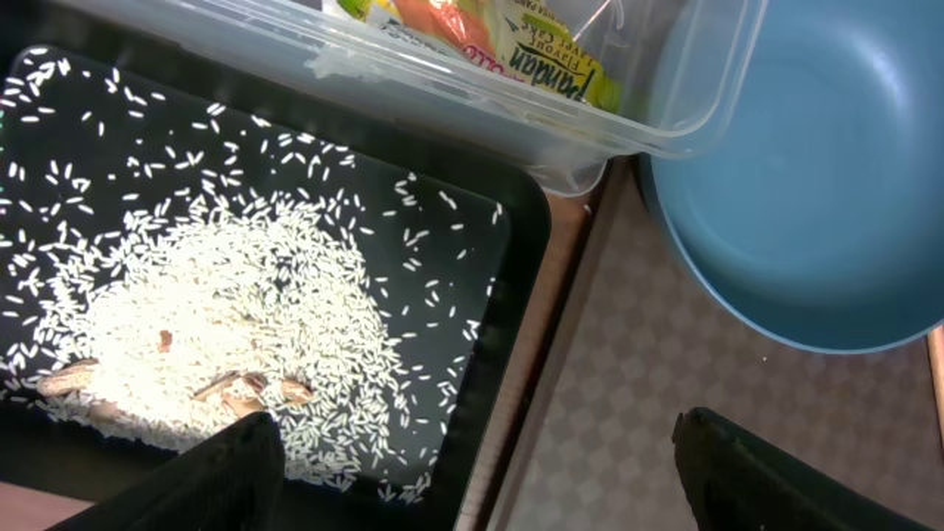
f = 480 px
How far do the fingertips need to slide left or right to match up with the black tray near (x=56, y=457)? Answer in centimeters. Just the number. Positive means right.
-19.1
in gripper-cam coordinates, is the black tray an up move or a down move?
down
